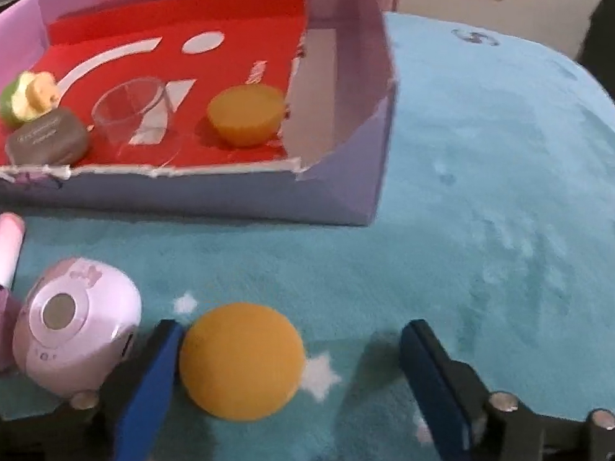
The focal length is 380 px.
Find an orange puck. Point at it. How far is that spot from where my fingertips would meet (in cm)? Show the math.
Where the fingertips would meet: pixel (293, 332), depth ≈ 12.9 cm
Orange puck: pixel (244, 114), depth ≈ 17.4 cm
Ahead = object depth - fingertip depth = 17.4 - 12.9 = 4.5 cm
Right of the fingertips ≈ -2.3 cm
Down from the fingertips ≈ -9.0 cm
Distance = sqrt(ahead^2 + right^2 + down^2) = sqrt(4.5^2 + (-2.3)^2 + (-9.0)^2) = 10.3 cm
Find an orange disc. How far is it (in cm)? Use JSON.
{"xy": [242, 360], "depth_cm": 10.6}
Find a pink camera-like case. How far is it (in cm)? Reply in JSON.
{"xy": [75, 334], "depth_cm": 10.3}
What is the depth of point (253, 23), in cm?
27.3
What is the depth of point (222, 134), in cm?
17.6
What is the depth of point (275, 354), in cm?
10.7
